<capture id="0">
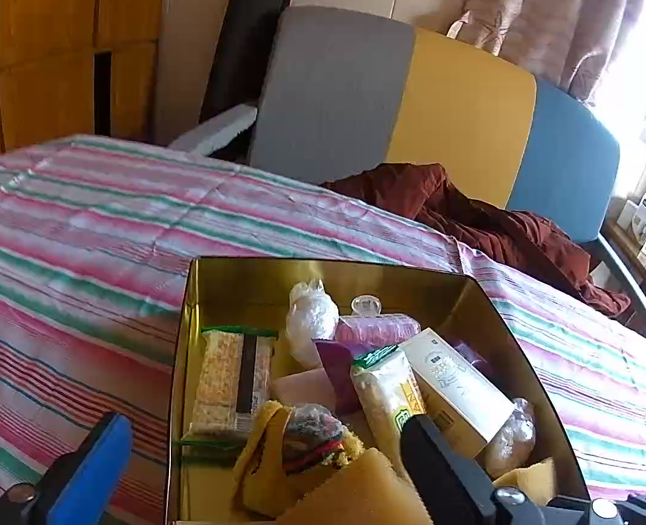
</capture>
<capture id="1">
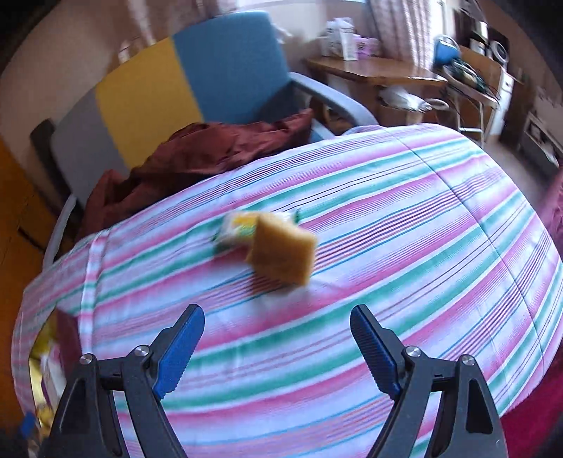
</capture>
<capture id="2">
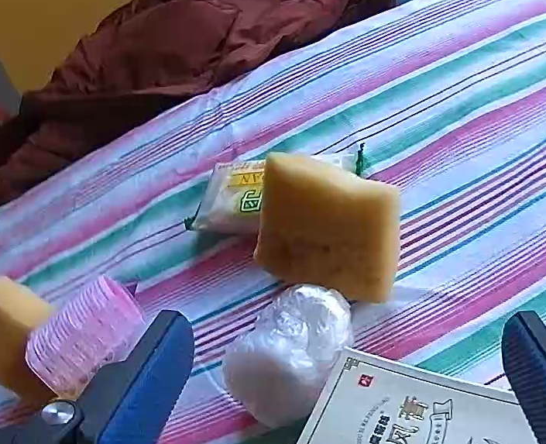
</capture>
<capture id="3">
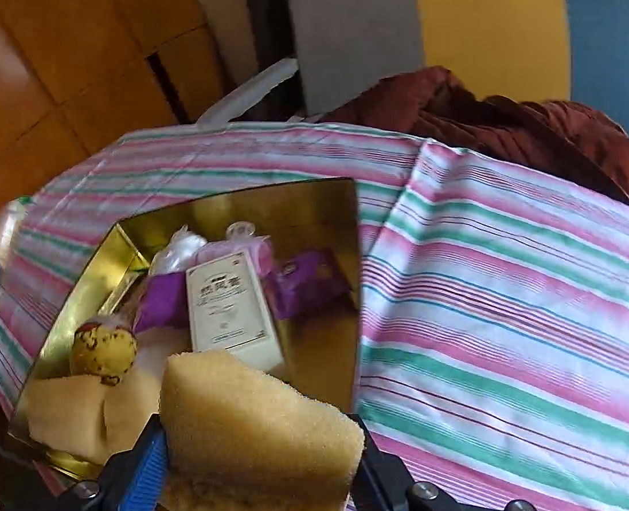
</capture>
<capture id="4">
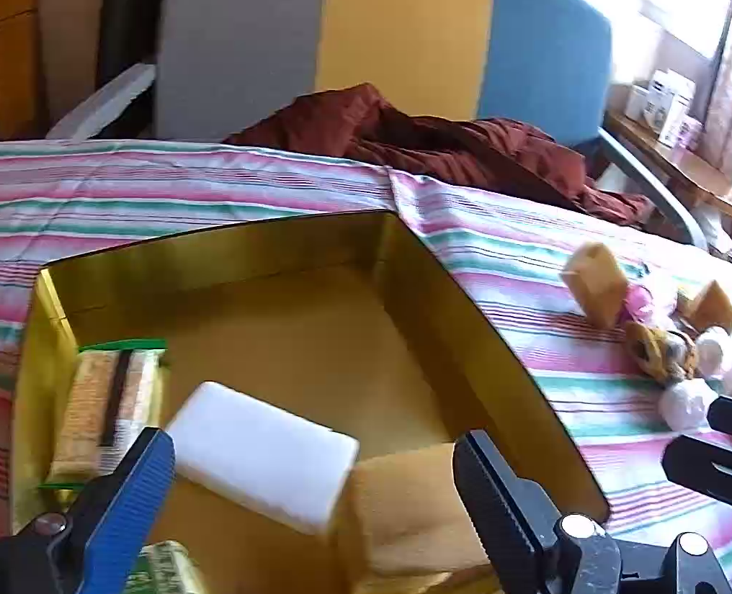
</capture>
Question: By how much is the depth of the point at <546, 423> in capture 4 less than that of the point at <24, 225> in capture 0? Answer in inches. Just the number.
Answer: 5

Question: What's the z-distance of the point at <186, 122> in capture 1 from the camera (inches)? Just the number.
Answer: 27

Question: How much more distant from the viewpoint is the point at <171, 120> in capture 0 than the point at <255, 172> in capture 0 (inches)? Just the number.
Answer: 29

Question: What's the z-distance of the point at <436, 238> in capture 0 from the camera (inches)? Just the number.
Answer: 21

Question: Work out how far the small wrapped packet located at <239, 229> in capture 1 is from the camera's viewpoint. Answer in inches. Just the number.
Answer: 11

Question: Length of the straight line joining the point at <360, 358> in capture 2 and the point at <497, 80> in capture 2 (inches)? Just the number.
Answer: 9

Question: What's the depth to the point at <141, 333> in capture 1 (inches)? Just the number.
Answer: 9

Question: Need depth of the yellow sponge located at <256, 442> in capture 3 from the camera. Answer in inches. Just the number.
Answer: 3

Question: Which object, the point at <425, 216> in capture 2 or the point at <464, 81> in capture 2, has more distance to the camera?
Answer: point at <464, 81> in capture 2

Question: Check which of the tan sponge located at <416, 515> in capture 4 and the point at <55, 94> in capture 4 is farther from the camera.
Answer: point at <55, 94> in capture 4

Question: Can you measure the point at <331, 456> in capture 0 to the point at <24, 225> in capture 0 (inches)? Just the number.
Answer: 17

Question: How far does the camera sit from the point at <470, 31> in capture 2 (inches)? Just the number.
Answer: 13

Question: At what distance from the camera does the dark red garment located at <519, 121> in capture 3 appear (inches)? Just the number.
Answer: 18

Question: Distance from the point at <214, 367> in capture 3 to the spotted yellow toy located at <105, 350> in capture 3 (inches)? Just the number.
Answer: 7

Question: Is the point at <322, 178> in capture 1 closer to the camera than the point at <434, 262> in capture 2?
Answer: No.

